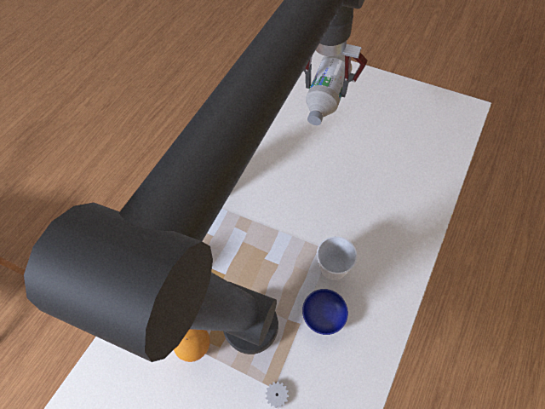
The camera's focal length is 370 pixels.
Question: So how far away from us is the gear located at (272, 394) in this picture?
1) 23 cm
2) 71 cm
3) 41 cm
4) 13 cm
Answer: 2

Question: Tell me the distance between the camera and point (100, 146).
1) 104 cm
2) 218 cm
Answer: 2

Question: Let me know the depth of the bottle located at (326, 89).
1) 16 cm
2) 35 cm
3) 74 cm
Answer: 3

Question: what is distance of the bowl located at (324, 312) to the camera
1) 79 cm
2) 138 cm
3) 240 cm
Answer: 1

Question: Farther one, point (410, 398) or point (348, 244)?
1) point (410, 398)
2) point (348, 244)
Answer: 1

Question: What's the depth of the cup located at (335, 257) in this frame?
1) 258 cm
2) 85 cm
3) 148 cm
4) 49 cm
Answer: 2

Question: Determine the distance from the gear located at (272, 394) to point (351, 262).
1) 14 cm
2) 31 cm
Answer: 2

Question: checking depth order, point (273, 333) or point (152, 154) nearer the camera?
1) point (152, 154)
2) point (273, 333)
Answer: 2

